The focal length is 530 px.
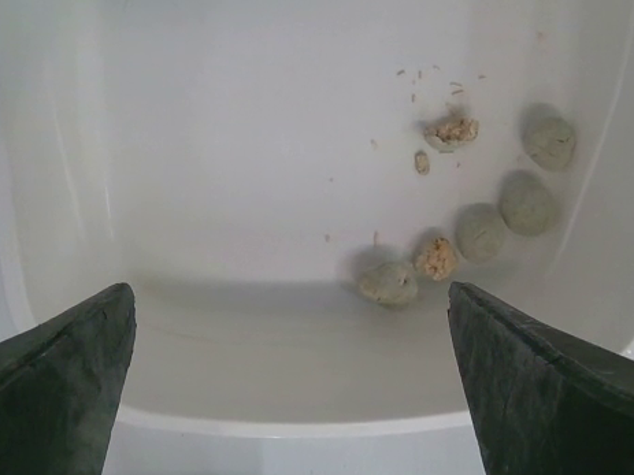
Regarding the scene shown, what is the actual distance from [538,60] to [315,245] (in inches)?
7.10

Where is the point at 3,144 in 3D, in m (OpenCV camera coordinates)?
(-0.127, -0.038, 0.210)

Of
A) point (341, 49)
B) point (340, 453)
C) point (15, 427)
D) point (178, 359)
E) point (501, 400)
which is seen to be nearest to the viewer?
point (15, 427)

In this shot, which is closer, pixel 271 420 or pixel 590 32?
pixel 271 420

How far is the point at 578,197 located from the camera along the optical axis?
33.1cm

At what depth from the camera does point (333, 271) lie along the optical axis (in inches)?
13.22

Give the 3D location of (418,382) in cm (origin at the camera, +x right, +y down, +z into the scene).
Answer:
(5.4, 7.8, 29.0)

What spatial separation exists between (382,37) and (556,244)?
0.554 feet

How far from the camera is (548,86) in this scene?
0.34 m

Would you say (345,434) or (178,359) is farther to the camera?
(178,359)

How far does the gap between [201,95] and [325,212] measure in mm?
101

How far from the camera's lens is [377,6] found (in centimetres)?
31.1

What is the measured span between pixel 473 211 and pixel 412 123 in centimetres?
6.8

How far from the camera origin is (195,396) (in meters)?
0.26

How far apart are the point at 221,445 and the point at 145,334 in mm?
96

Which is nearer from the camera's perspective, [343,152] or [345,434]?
[345,434]

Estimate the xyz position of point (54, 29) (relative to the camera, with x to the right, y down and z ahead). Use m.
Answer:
(-0.141, -0.112, 0.278)

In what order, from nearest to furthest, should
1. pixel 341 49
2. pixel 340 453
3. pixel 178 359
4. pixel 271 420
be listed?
1. pixel 271 420
2. pixel 178 359
3. pixel 341 49
4. pixel 340 453

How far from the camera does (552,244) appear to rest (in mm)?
343

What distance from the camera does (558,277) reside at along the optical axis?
1.107 feet

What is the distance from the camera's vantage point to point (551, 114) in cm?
33.7

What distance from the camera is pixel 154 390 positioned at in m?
0.25

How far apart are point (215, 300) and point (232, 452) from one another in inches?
4.14
